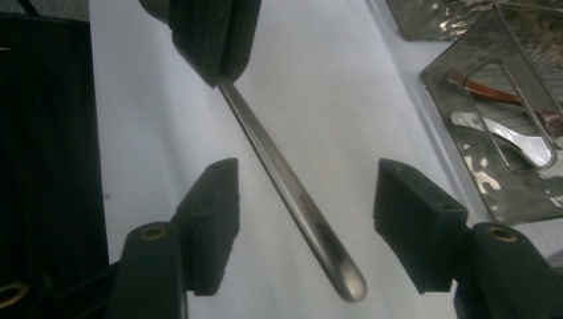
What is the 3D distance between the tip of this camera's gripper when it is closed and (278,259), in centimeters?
7.4

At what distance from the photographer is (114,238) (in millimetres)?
146

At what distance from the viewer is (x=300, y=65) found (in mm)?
227

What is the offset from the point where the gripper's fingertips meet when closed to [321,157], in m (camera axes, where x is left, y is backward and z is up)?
(-0.020, -0.089, 0.011)

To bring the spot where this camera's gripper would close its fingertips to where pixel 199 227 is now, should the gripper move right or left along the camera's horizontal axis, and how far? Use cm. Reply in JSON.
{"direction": "left", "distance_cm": 2.8}

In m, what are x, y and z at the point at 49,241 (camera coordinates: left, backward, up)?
(0.132, -0.163, -0.046)

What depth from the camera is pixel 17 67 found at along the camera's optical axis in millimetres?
222

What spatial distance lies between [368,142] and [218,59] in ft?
0.474

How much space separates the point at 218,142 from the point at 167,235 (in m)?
0.121

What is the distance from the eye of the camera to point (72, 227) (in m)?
0.168

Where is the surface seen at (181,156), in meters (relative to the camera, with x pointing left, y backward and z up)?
(0.059, -0.172, 0.003)

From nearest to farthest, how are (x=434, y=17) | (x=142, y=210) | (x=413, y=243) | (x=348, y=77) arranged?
(x=413, y=243)
(x=142, y=210)
(x=348, y=77)
(x=434, y=17)

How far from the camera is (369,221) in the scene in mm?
194

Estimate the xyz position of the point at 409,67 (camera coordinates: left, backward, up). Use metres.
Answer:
(-0.120, -0.267, 0.087)

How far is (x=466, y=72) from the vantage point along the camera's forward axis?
22.4cm

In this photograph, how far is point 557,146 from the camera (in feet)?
0.588

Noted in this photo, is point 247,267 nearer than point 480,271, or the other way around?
point 480,271

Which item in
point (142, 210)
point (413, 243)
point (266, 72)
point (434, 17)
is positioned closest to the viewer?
point (413, 243)

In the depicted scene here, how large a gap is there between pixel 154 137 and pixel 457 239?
0.523 ft

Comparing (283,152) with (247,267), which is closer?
(247,267)

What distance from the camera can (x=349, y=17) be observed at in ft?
0.873

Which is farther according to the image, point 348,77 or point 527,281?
point 348,77

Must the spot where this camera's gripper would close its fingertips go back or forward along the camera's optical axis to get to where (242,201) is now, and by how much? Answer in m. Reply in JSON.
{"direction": "forward", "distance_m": 0.061}

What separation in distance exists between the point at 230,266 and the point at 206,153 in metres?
0.068

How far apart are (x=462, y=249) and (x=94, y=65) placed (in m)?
0.208

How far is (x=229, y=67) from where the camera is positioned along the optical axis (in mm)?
115

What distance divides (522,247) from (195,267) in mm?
73
